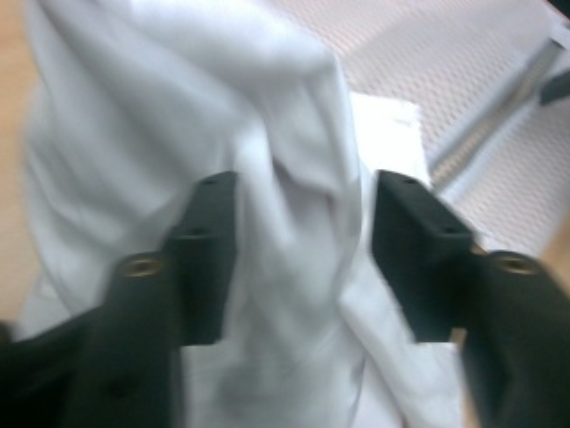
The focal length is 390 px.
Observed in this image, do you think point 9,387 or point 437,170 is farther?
point 437,170

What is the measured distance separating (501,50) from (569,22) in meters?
0.114

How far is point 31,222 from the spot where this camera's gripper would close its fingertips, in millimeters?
143

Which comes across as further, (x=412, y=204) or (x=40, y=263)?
(x=40, y=263)

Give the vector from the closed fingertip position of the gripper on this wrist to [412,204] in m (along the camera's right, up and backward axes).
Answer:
(0.026, -0.002, 0.017)

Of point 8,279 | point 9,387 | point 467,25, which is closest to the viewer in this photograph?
point 9,387

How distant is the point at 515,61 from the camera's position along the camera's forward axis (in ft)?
1.095

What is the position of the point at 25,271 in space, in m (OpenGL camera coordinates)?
(-0.119, -0.027, -0.176)

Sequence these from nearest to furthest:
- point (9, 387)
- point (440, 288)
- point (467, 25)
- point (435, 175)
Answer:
point (9, 387)
point (440, 288)
point (435, 175)
point (467, 25)

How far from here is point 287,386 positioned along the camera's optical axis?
0.567 feet

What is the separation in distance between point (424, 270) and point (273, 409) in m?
0.123

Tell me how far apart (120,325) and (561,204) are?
327mm

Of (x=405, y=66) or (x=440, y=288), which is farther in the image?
(x=405, y=66)

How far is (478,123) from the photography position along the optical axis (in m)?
0.295

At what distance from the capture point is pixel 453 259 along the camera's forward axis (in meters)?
0.079

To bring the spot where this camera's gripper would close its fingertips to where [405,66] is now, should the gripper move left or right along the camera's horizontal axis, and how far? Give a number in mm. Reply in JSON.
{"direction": "right", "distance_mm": 88}

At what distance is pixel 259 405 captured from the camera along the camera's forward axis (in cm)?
17.1

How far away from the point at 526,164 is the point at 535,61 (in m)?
0.115

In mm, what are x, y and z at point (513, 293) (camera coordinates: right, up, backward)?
(39, -14, -66)

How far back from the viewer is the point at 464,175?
0.271m

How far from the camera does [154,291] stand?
68 mm

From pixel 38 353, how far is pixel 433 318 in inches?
2.91

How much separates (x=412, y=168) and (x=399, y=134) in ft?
0.088

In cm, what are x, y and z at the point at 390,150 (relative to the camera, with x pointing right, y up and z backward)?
(6.9, 4.1, -25.3)

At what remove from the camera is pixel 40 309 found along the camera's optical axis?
6.71 inches

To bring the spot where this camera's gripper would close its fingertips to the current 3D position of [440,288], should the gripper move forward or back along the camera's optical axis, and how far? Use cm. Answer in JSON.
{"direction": "back", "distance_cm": 2.7}

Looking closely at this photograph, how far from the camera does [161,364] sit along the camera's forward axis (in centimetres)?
5.3
